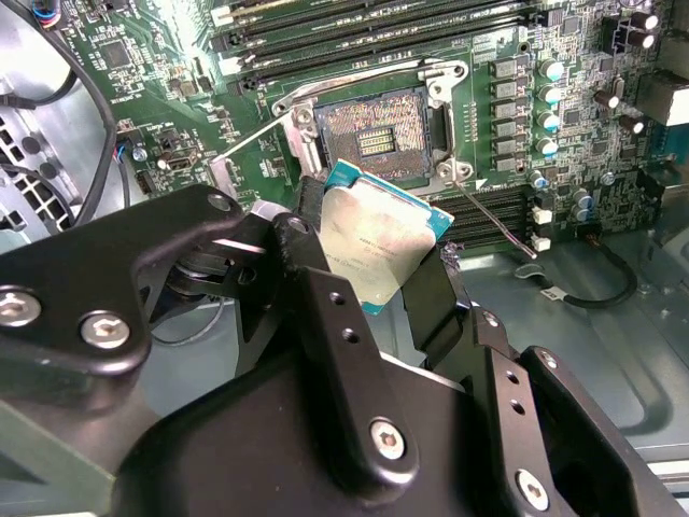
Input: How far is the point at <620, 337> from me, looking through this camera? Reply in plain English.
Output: 0.213 m.
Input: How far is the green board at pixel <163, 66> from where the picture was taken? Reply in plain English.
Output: Close to 0.217 m.
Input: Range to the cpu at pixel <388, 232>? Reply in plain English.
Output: Looks like 0.142 m.
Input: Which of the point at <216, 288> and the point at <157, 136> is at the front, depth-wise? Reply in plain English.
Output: I'd say the point at <216, 288>.
